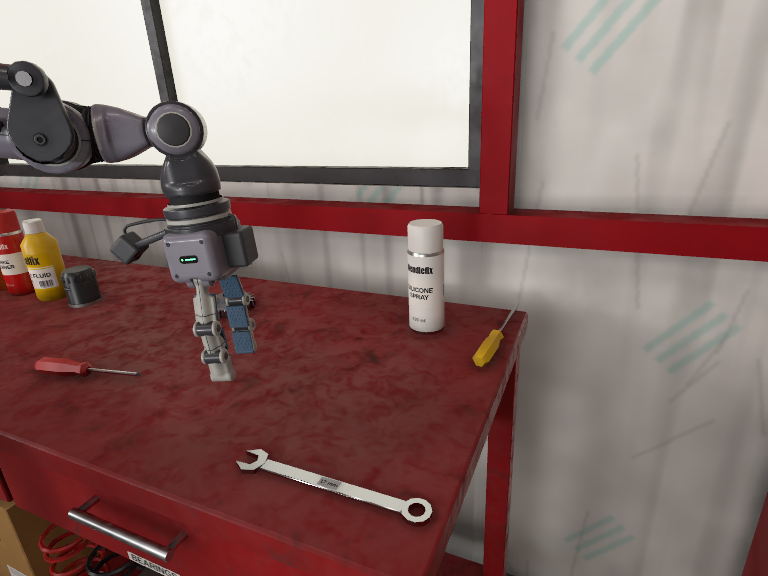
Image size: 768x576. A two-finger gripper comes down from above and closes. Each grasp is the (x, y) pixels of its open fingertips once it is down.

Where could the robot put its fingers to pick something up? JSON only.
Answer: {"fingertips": [[473, 345], [503, 366]]}

